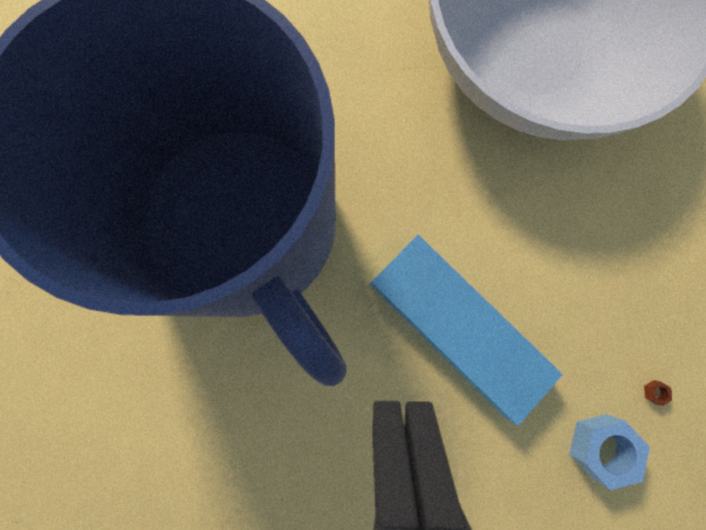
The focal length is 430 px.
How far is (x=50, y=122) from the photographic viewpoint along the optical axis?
13.1cm

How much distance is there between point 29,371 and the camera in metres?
0.194

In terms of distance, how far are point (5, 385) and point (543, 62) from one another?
0.295m

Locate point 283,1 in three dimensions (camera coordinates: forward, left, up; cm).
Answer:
(22.0, 3.5, 13.5)

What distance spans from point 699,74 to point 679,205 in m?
0.066

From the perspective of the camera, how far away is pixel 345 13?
221 mm

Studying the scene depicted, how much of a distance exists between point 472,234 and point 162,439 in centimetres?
17.0

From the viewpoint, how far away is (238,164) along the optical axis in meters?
0.205

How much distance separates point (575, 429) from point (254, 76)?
20.3 cm

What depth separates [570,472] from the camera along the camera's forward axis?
0.197 m

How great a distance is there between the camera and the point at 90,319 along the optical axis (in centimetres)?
19.8

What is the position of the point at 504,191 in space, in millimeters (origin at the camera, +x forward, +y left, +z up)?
(212, -74, 37)

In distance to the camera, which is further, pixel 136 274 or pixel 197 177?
pixel 197 177

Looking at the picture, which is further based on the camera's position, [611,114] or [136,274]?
[611,114]

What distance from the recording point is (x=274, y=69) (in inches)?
5.50

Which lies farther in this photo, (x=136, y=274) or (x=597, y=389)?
(x=597, y=389)

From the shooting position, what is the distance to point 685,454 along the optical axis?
0.200m
